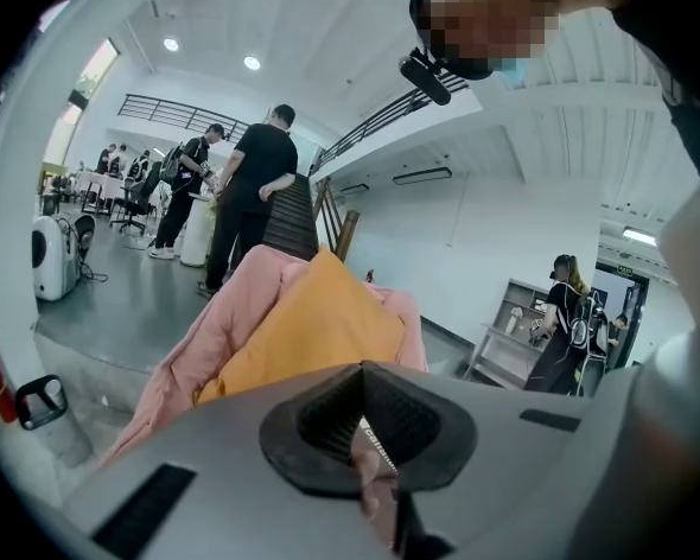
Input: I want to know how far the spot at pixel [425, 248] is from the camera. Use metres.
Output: about 2.92 metres
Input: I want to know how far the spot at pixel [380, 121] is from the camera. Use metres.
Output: about 2.80 metres
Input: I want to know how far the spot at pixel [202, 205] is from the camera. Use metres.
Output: about 1.52 metres
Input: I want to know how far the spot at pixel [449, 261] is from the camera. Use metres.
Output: about 2.51 metres
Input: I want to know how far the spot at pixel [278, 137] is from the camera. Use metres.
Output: about 1.08 metres
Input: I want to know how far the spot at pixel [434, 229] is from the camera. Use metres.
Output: about 2.81 metres
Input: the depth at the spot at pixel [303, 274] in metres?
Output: about 0.44 metres
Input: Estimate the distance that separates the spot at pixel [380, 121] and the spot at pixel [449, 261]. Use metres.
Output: about 3.02 metres
